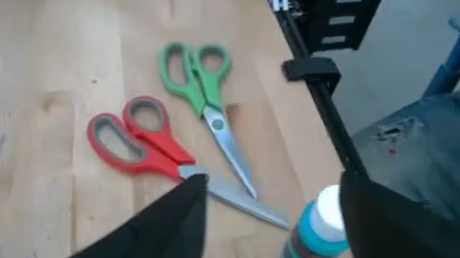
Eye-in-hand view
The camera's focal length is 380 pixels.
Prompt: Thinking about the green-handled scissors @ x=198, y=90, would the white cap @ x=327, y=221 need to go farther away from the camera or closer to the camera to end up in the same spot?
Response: farther

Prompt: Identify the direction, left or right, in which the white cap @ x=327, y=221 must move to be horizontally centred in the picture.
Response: left

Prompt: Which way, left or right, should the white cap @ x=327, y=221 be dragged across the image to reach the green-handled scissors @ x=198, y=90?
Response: left

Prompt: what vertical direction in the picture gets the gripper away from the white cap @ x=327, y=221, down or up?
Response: up

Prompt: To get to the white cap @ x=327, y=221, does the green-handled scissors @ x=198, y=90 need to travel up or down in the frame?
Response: down

